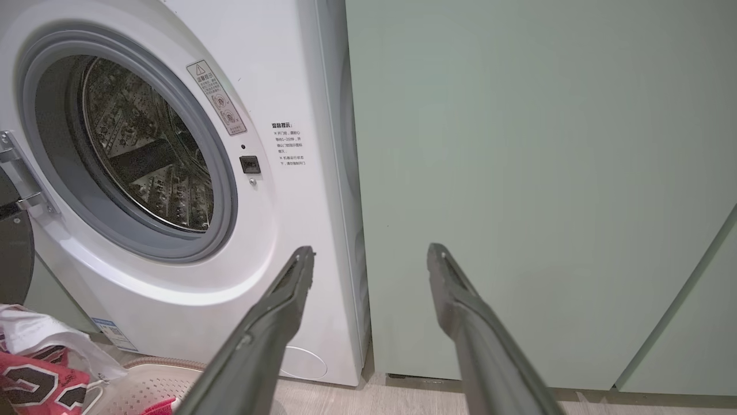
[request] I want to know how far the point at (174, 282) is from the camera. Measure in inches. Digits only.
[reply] 19.9
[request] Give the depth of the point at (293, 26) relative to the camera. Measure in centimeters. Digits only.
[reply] 25.2
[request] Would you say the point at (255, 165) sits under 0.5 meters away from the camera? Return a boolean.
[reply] True
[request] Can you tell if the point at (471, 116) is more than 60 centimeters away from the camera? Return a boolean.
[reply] False
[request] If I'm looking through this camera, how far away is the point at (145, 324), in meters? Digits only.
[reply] 0.569
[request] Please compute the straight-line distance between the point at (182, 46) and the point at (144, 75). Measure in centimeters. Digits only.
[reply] 6.3
